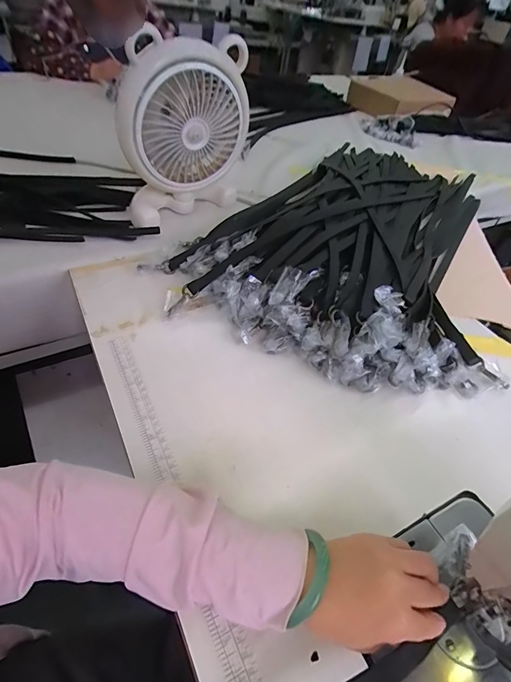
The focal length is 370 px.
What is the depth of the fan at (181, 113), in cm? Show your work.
Endpoints: (147, 22), (147, 226)
Real span ≈ 34.2 cm
Span in the image = 226 - 22 = 204 px
Depth = focal length · real span / span in the image = 370 · 34.2 / 204 = 62.0 cm
